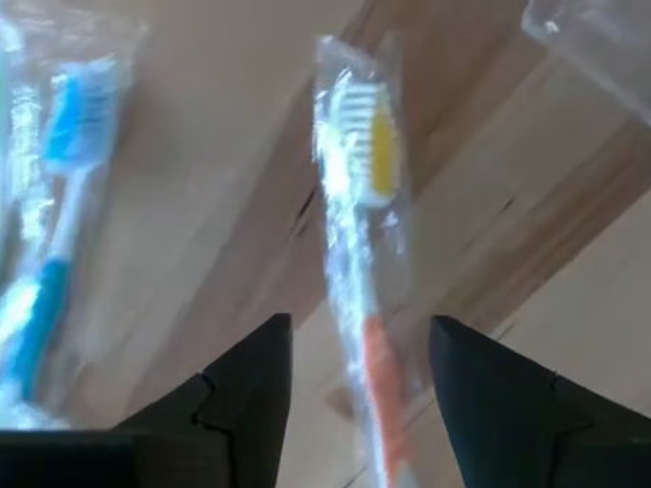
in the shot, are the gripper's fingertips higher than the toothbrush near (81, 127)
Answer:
no
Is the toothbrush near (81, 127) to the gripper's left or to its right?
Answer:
left
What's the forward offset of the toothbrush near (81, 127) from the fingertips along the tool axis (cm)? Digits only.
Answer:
3.9
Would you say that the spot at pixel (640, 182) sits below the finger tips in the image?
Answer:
no
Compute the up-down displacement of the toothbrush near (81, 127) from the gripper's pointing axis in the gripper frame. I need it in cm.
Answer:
up by 4.6
